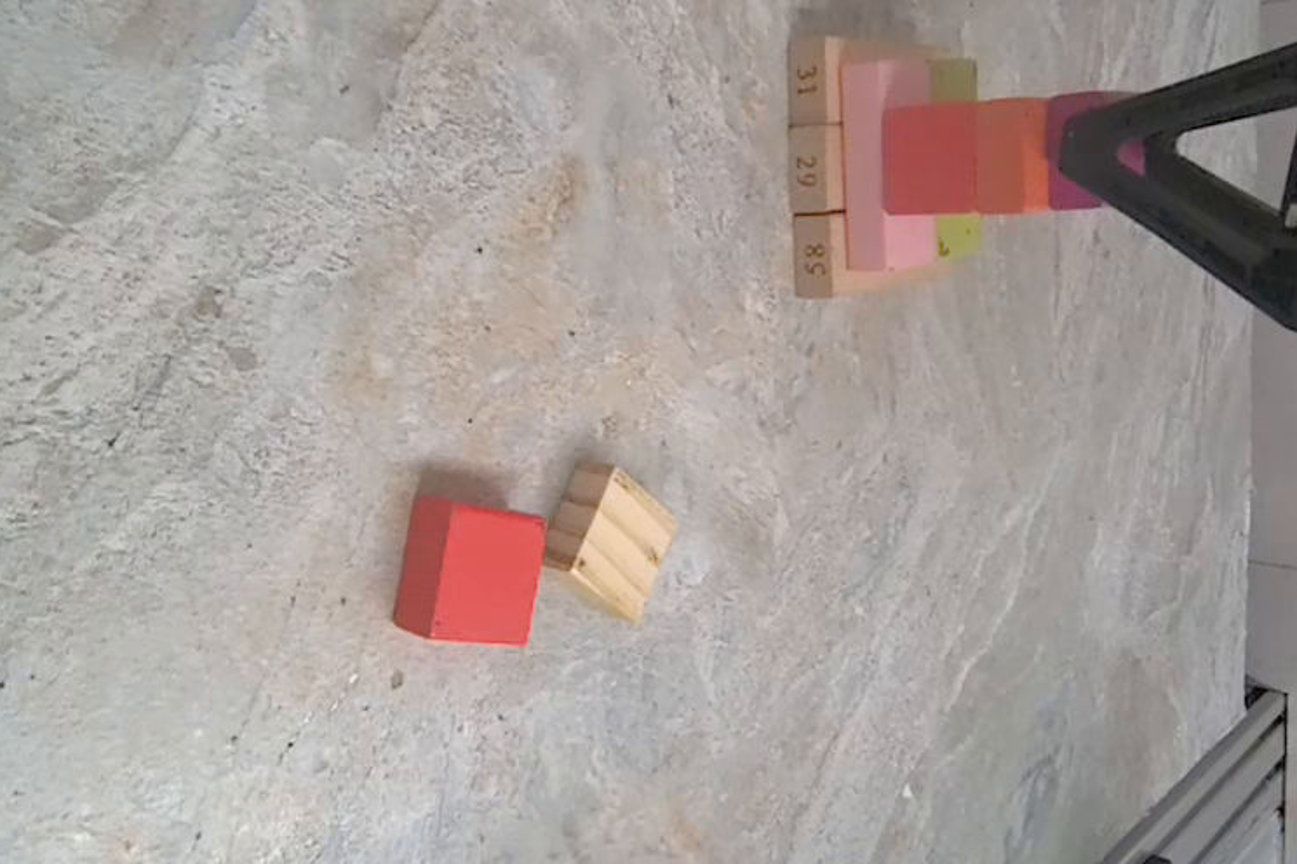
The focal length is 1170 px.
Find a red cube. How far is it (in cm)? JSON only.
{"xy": [467, 600], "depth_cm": 27.3}
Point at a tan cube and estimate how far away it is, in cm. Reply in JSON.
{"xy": [606, 542], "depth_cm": 30.5}
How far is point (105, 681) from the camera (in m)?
0.23
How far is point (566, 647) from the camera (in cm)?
31.4
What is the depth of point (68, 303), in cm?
21.8
